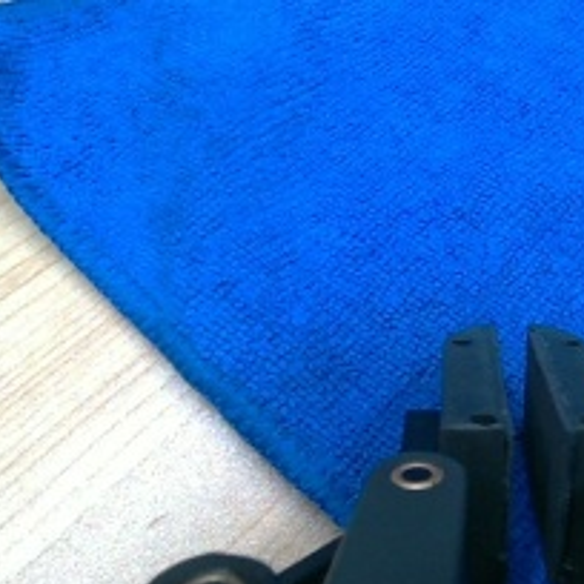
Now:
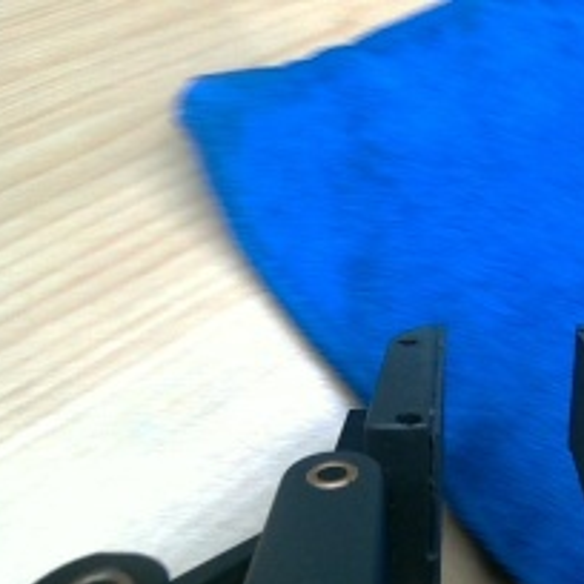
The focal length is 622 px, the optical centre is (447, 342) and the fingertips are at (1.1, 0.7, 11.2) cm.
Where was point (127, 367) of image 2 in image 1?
out of view
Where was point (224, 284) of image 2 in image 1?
[17, 257]
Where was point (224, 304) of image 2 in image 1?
[19, 280]
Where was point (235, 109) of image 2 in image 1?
[3, 48]
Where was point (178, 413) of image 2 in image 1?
out of view
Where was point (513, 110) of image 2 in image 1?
[341, 10]
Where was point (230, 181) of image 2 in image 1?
[10, 136]
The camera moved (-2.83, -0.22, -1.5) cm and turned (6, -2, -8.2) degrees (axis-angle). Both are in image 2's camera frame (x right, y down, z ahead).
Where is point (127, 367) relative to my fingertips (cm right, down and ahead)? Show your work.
In image 1: out of view, so can't triangulate
Depth by eye ~ 13.2 cm
Right of the camera = (x - centre x) * depth / focal length = (127 - 447) * 13.2 / 622 = -6.8 cm
Down from the camera = (y - centre y) * depth / focal length = (367 - 342) * 13.2 / 622 = 0.5 cm
From the fingertips = (right, down, depth) - fingertips = (-6.8, 0.5, 13.2) - (1.1, 0.7, 11.2) = (-7.9, -0.2, 2.0) cm
Between the fingers? no
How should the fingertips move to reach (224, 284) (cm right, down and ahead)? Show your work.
In image 1: (17, 257)
Lens distortion: small
With the camera's turn undone = (17, 257) rotated by (-6, 2, 8.2) degrees = (65, 267)
Disparity in x = 65 - 224 = -159 px
Pixels from centre = 65 - 447 = -382 px
Depth = (focal length * move right - pixels from centre * move ahead) / disparity = (622 * (-2.83) - (-382) * (-1.5)) / (-159) = (-1760.26 - 573) / (-159) = -2333.26 / (-159) = 14.7 cm
Right of the camera = (x - centre x) * depth / focal length = (224 - 447) * 14.7 / 622 = -5.3 cm
Down from the camera = (y - centre y) * depth / focal length = (284 - 342) * 14.7 / 622 = -1.4 cm
From the fingertips = (right, down, depth) - fingertips = (-5.3, -1.4, 14.7) - (1.1, 0.7, 11.2) = (-6.4, -2.1, 3.5) cm
Between the fingers? no
